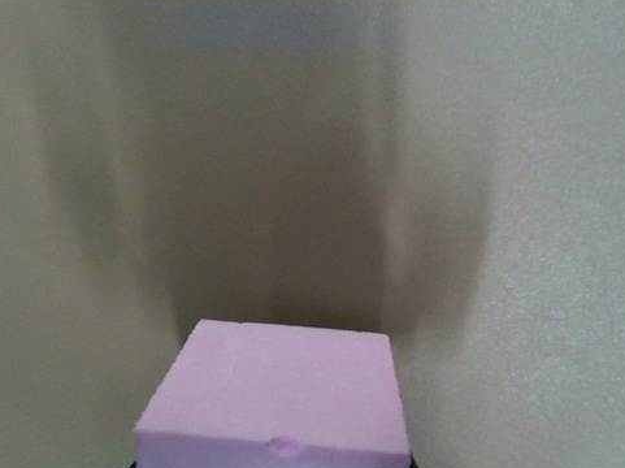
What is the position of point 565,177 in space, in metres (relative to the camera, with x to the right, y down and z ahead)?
(0.072, -0.016, 0.143)

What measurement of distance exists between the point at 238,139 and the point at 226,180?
0.045 feet

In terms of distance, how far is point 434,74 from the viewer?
0.473 ft

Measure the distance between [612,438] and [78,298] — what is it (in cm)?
19.4

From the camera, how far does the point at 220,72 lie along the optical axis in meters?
0.157

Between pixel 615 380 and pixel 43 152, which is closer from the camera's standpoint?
pixel 615 380

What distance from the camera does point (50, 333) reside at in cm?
19.8

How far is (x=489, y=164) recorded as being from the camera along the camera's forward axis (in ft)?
0.481

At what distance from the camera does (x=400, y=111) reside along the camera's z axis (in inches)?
5.85

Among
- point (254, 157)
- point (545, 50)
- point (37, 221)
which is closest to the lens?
point (545, 50)

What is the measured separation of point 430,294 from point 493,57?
7.1 cm

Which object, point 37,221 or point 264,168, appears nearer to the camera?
point 264,168

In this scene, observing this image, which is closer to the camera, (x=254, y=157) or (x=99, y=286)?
(x=254, y=157)

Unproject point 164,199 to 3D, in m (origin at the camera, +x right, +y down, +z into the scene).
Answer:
(-0.050, -0.011, 0.172)

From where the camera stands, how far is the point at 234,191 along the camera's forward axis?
6.52 inches

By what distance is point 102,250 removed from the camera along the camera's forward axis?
18.3 centimetres

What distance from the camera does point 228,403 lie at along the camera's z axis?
0.119 meters

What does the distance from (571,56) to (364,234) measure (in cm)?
7.4

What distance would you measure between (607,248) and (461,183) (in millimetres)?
46

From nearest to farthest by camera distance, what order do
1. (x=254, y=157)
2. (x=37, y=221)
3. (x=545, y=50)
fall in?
(x=545, y=50) → (x=254, y=157) → (x=37, y=221)

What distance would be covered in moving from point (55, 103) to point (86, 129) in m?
0.014

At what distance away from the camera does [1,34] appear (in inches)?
6.70

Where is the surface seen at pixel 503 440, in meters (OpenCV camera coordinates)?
(0.065, 0.070, 0.166)
